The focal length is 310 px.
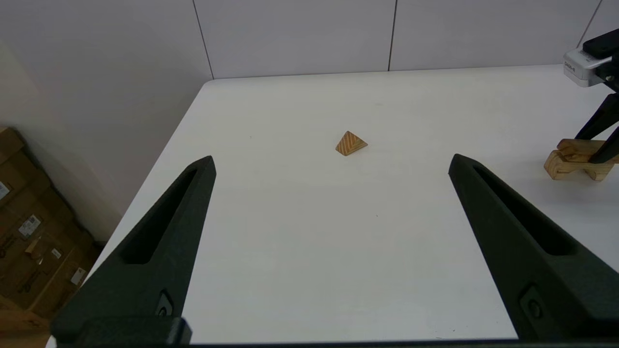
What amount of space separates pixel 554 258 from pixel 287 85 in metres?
0.64

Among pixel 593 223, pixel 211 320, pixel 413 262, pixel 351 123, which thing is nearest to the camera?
pixel 211 320

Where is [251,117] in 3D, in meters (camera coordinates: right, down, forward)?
(-0.115, -0.111, 0.568)

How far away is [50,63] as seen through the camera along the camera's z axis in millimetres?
688

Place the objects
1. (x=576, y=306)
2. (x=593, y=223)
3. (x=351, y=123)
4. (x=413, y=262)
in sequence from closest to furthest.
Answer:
(x=576, y=306) → (x=413, y=262) → (x=593, y=223) → (x=351, y=123)

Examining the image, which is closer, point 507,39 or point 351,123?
point 351,123

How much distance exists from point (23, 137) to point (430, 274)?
1.10m

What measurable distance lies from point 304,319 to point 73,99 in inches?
31.61

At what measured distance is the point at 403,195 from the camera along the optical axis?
401mm

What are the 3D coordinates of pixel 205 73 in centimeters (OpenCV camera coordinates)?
(-24.6, -23.6, 70.2)

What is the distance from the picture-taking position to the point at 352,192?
408mm

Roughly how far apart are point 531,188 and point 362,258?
25.1 centimetres

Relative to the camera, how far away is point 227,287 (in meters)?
0.31

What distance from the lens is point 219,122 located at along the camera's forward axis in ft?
1.83

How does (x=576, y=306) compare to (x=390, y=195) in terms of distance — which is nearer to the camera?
(x=576, y=306)

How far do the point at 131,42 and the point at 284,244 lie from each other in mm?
591

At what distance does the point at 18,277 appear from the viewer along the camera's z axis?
88.2 cm

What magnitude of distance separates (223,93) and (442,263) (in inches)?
20.85

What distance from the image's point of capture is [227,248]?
347 mm

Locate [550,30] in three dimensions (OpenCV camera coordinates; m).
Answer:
(0.494, -0.309, 0.647)

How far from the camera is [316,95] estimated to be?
0.62 meters

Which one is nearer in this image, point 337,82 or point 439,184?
point 439,184

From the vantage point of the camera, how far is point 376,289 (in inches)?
11.92
